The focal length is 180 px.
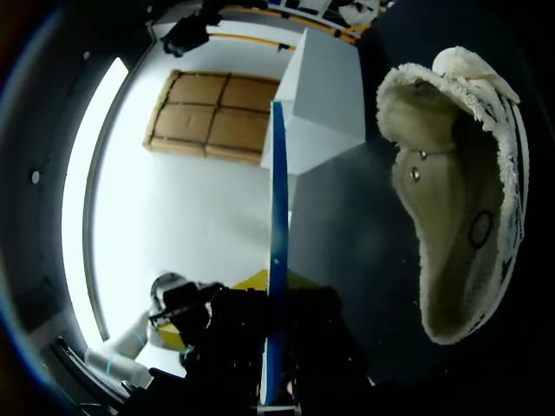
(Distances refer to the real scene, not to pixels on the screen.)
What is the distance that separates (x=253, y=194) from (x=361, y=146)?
48.56 inches

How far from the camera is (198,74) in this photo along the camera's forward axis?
1.250 meters

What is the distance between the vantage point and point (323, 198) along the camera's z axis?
0.431 meters

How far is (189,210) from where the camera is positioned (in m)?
1.378

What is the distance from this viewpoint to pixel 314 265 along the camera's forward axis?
0.408 metres

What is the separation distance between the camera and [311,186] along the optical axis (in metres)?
0.513

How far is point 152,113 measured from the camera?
1.152 metres

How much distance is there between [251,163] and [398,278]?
1344 mm

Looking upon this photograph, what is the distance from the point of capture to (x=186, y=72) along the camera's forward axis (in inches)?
48.35

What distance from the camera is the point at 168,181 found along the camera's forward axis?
4.399 ft

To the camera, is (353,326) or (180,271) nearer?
(353,326)

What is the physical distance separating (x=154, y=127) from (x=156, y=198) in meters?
0.605

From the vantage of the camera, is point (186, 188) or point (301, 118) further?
point (186, 188)

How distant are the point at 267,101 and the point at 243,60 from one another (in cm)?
70.3

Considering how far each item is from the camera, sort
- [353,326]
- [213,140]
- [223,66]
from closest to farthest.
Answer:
[353,326] < [213,140] < [223,66]

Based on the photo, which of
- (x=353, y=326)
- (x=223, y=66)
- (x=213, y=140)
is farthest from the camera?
(x=223, y=66)

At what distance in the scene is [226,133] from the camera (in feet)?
4.245

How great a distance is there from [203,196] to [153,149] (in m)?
0.627

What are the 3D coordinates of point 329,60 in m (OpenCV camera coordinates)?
(0.105, -0.299, 0.280)

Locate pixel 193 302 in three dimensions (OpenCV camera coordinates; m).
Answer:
(-0.128, 0.148, 0.230)

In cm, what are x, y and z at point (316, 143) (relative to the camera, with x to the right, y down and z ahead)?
(7.7, -12.5, 35.0)

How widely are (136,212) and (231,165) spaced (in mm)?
957

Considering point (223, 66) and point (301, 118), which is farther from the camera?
point (223, 66)
